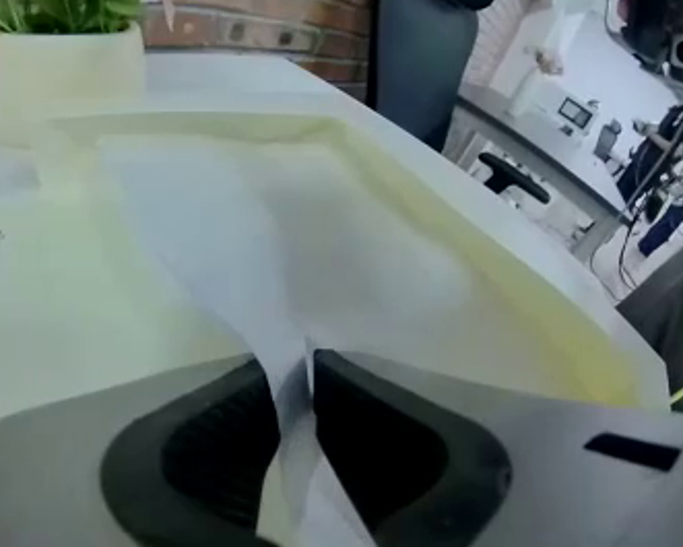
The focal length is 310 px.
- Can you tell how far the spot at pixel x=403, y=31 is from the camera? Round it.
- ~48 centimeters
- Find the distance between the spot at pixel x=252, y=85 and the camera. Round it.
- ~34 centimeters
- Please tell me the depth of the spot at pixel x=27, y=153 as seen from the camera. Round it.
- ~13 centimeters
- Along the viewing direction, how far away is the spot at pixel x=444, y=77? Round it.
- ~69 centimeters
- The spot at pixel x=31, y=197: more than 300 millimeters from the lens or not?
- nope
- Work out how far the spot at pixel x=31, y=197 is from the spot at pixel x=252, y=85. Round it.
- ~30 centimeters
